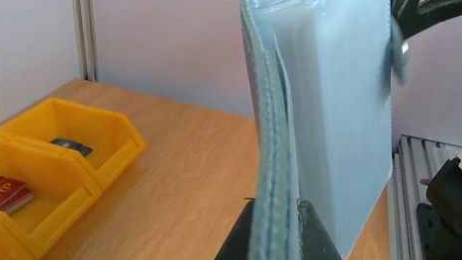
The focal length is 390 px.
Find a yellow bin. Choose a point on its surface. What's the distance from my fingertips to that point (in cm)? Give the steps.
Where the fingertips would meet: at (278, 222), depth ≈ 9.5 cm
Yellow bin: at (106, 131), depth ≈ 64.1 cm
Forward = object depth − fingertip depth = 64.1 − 9.5 = 54.6 cm
Right of the fingertips ≈ -28.3 cm
Down from the fingertips ≈ 4.4 cm
Straight-line distance = √(forward² + right² + down²) = √(54.6² + (-28.3)² + 4.4²) = 61.7 cm
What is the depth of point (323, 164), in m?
0.112
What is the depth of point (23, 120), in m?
0.594
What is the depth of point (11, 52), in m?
0.700
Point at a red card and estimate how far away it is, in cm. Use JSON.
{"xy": [3, 194], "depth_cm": 52.9}
